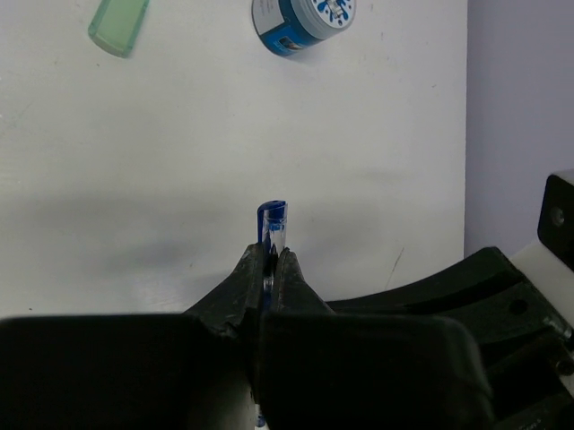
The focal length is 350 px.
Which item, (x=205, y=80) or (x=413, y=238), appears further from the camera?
(x=413, y=238)

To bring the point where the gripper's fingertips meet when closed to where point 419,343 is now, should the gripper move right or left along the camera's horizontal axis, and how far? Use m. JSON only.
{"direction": "right", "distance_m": 0.018}

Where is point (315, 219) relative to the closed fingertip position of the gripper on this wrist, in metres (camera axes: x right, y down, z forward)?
(0.037, -0.016, 0.235)

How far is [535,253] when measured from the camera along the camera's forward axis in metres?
0.178

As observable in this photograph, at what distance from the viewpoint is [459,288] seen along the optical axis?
16.6 cm

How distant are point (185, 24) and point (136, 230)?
16.6cm

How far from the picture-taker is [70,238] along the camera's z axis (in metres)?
0.231

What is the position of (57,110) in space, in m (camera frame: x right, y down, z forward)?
(-0.147, -0.069, 0.223)

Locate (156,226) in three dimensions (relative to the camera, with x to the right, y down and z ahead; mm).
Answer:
(-100, 6, 269)

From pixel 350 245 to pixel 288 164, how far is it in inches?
5.35

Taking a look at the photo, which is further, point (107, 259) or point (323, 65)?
point (323, 65)

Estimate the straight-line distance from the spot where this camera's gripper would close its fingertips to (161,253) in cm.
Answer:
15.4

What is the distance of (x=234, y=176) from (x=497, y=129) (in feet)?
1.824

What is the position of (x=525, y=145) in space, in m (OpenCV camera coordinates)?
(0.417, -0.128, 0.610)

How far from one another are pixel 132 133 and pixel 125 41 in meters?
0.061

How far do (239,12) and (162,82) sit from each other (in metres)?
0.104

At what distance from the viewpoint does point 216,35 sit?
0.295 m

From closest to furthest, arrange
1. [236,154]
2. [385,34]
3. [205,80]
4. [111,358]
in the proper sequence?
[111,358], [205,80], [236,154], [385,34]

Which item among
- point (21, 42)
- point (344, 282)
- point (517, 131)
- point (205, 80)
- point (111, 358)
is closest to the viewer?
point (111, 358)

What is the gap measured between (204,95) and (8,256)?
179 millimetres

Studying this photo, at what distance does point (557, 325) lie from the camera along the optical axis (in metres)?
0.139

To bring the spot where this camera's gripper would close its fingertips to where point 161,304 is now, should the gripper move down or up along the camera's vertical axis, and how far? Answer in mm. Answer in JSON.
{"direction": "down", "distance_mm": 51}

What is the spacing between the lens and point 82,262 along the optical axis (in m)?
0.237

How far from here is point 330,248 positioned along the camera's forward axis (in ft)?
1.323

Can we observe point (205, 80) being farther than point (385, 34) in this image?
No

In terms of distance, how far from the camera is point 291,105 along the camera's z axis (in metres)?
0.353

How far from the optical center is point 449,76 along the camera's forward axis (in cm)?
58.3
